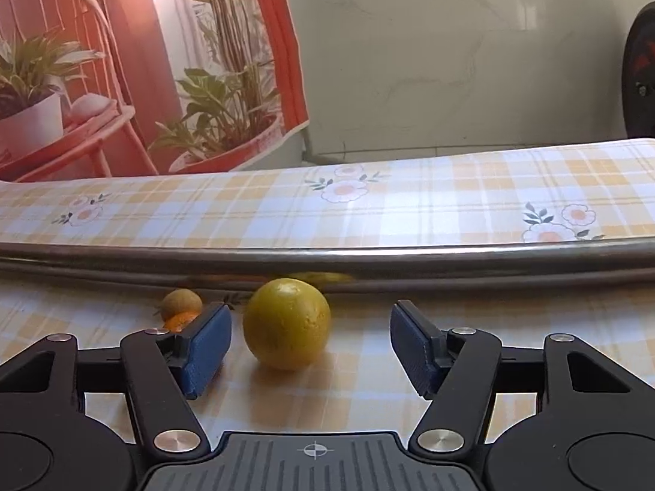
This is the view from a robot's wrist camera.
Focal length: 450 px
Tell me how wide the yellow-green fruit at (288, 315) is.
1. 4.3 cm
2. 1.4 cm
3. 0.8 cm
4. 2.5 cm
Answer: 1
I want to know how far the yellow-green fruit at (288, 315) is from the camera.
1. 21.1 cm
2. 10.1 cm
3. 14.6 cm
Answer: 1
